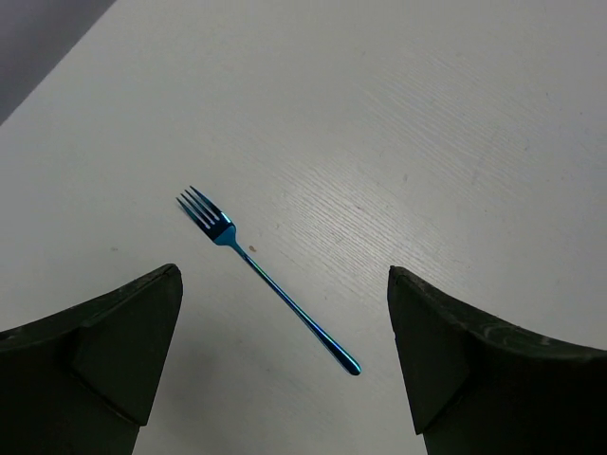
| range to the spot at pixel (441, 283) | 33 centimetres |
| the spot at pixel (438, 428) z-depth | 9 centimetres |
| further back: the spot at pixel (257, 89) or the spot at pixel (56, 321) | The spot at pixel (257, 89) |
| d(the spot at pixel (438, 428), the spot at pixel (155, 349)) | 9 centimetres |
| range the spot at pixel (257, 89) to the spot at pixel (262, 308) | 20 centimetres |
| depth reading for the spot at pixel (262, 308) | 32 centimetres |
